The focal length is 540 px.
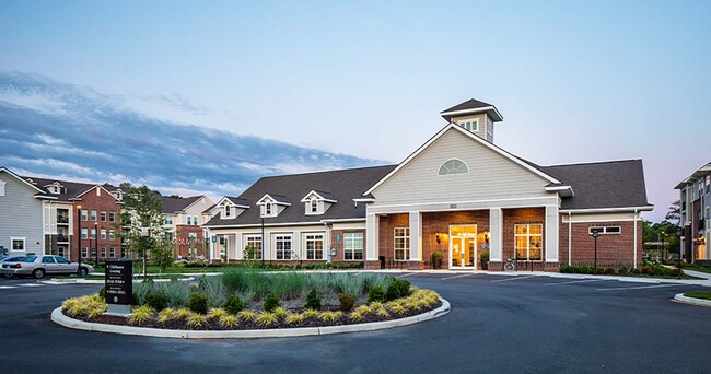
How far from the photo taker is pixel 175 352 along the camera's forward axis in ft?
32.3

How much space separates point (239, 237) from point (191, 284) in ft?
103

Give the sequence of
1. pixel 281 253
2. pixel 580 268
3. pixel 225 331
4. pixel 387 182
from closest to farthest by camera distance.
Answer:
1. pixel 225 331
2. pixel 580 268
3. pixel 387 182
4. pixel 281 253

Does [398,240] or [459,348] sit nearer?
[459,348]

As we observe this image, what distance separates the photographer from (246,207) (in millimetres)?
48281

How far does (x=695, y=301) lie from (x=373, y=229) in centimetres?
2251

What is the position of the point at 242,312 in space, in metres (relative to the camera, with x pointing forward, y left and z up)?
(12.34, 2.58, -2.85)

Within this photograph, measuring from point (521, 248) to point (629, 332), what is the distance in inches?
903

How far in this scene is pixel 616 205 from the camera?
31.6 meters

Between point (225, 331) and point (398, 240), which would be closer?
point (225, 331)

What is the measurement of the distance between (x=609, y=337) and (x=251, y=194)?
42852mm

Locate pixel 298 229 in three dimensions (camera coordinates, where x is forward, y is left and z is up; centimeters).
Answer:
(4341, 460, -337)

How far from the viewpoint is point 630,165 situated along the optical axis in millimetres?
36156

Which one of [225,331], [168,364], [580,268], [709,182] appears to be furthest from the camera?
[709,182]

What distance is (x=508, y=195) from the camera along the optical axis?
33.1 m

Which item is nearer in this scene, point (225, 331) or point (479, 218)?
point (225, 331)

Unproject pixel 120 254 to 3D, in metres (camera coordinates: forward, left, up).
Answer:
(72.31, 31.31, -8.98)

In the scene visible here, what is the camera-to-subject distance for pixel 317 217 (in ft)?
139

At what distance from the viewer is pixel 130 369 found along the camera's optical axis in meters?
8.54

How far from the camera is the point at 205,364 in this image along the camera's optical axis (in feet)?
29.1

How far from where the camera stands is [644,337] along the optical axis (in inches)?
437

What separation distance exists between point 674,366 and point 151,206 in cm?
3072

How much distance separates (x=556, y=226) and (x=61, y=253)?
5698 centimetres
